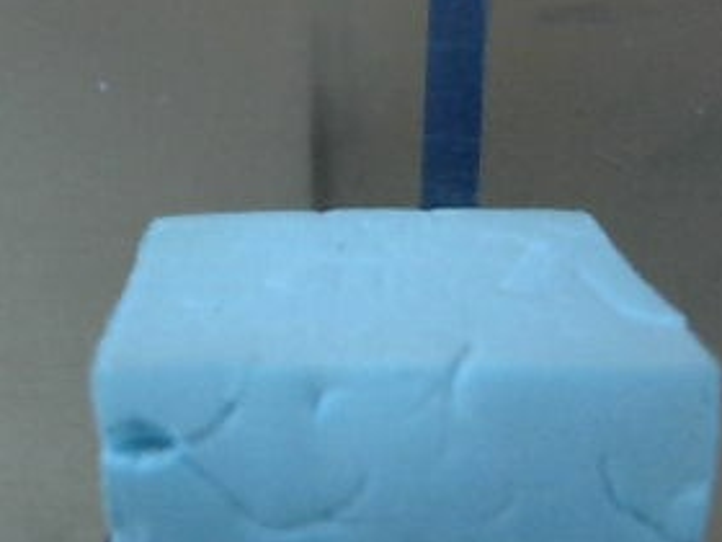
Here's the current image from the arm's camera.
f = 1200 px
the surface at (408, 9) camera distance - 7.9 inches
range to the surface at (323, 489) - 4.5 inches
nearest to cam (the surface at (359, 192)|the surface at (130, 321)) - the surface at (130, 321)
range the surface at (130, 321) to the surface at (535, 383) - 1.6 inches
